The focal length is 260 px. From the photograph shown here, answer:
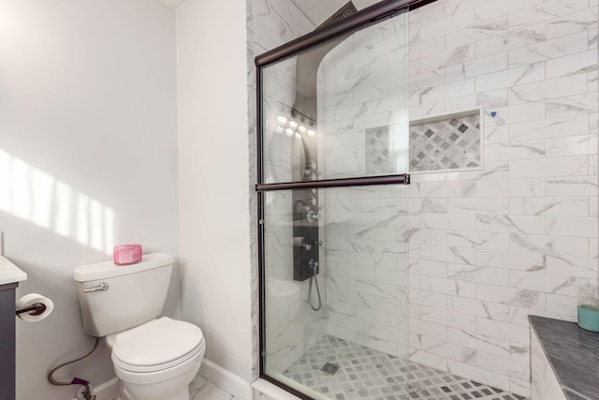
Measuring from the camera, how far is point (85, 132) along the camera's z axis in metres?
1.47

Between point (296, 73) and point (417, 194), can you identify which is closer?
point (296, 73)

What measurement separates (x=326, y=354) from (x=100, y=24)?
2293 mm

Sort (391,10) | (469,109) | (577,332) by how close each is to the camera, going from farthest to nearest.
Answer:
(469,109) → (577,332) → (391,10)

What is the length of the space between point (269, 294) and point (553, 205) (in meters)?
1.68

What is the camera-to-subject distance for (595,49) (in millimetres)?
1357

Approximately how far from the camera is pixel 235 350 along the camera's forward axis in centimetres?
159

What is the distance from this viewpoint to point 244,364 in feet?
5.09

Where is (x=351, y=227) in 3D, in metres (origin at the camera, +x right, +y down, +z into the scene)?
(0.26, 0.14, 1.34)

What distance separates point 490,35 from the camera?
160cm

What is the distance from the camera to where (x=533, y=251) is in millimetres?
1519

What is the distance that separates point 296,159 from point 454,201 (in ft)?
3.57

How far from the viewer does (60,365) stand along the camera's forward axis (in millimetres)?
1357

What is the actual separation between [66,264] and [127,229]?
330 mm

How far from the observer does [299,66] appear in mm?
1479

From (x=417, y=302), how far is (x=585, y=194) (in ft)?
3.63

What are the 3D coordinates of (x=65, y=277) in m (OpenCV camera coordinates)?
(-1.23, 0.41, 1.39)

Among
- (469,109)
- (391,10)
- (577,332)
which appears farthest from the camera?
(469,109)

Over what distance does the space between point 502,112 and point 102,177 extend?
2.39m

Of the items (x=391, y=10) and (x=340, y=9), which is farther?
(x=340, y=9)

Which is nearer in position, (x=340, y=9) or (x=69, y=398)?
(x=69, y=398)

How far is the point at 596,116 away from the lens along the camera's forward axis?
4.46ft

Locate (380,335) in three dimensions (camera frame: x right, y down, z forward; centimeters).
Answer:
(39, 66, 129)
